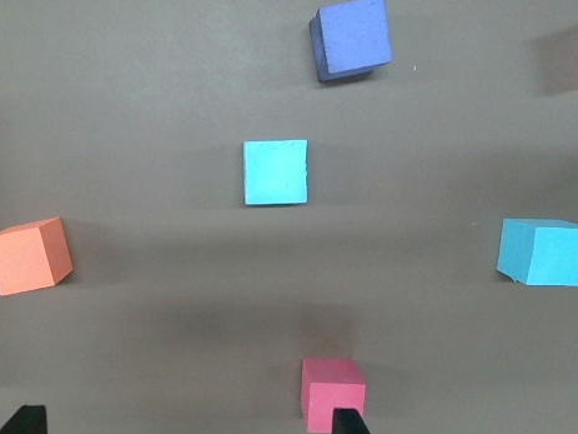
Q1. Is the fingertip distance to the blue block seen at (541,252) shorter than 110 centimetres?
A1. Yes.

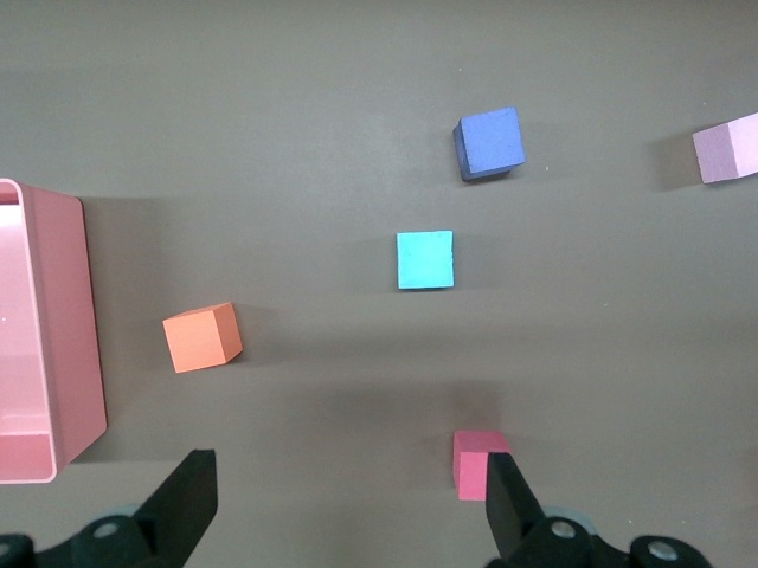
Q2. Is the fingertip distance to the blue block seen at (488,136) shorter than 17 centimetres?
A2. No.

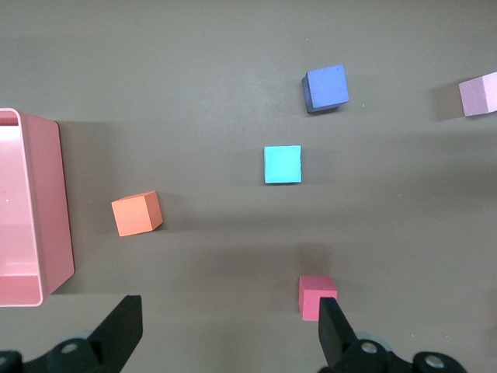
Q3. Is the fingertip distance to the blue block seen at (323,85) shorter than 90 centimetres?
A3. Yes.

